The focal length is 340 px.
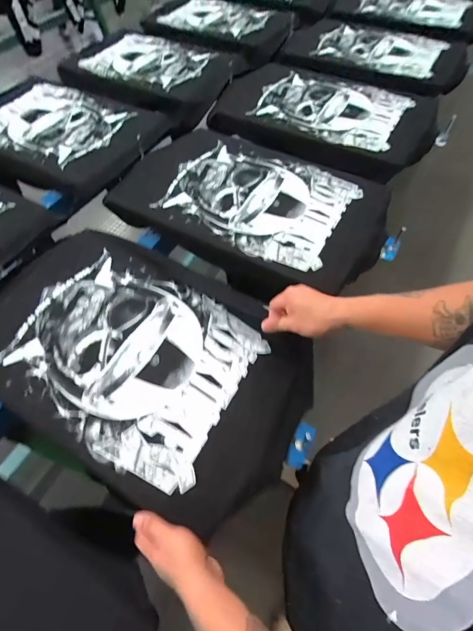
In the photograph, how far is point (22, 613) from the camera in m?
0.45

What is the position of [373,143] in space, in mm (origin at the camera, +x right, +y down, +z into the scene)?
(407, -513, 1031)

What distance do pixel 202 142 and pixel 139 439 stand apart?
3.021 ft

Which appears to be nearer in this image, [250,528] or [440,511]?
[440,511]

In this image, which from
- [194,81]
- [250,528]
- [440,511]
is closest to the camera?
[440,511]

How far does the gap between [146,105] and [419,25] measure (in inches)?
53.59

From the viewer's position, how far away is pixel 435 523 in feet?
0.77

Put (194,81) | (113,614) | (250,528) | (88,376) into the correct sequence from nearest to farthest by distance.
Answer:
1. (113,614)
2. (88,376)
3. (250,528)
4. (194,81)

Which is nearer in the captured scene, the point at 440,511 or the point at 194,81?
the point at 440,511

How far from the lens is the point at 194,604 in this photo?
379 mm

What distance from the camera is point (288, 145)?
1.07 m

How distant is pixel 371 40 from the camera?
142.6 centimetres

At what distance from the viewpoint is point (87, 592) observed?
49.2cm

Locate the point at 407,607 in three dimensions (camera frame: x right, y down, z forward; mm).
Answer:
(111, 190, 224)

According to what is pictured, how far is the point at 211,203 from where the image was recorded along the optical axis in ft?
2.87

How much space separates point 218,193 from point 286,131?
1.222 ft

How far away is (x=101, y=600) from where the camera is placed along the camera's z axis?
19.16 inches

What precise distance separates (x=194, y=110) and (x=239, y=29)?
1.649 ft

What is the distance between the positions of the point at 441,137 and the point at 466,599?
3.918ft

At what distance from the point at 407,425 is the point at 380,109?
116.9 cm

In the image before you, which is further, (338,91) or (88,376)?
(338,91)

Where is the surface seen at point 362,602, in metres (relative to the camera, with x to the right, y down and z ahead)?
(0.105, 0.241, 0.287)

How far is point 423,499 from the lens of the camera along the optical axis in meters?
0.26
